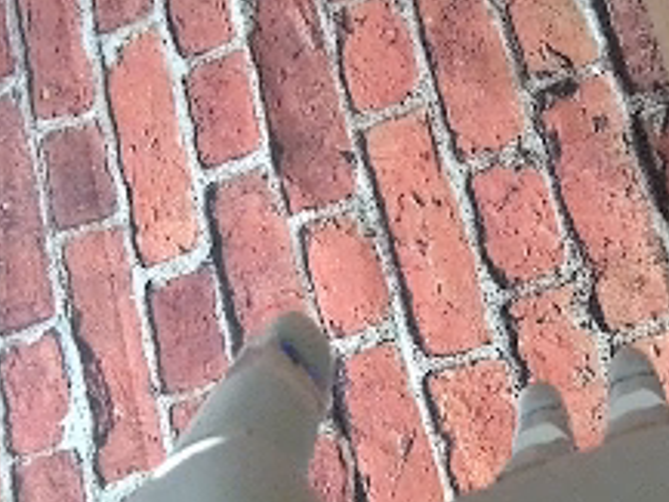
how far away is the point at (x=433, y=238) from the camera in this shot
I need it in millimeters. I'd say 519 millimeters.
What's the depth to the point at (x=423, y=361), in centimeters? I'd estimate 50.7 centimeters.
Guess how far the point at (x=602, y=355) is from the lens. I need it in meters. Looks like 0.461 meters.
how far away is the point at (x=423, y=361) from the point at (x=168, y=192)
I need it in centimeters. About 24.9 centimeters.
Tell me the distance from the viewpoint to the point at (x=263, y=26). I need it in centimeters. Close to 59.9 centimeters.
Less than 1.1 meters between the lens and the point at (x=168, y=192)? yep
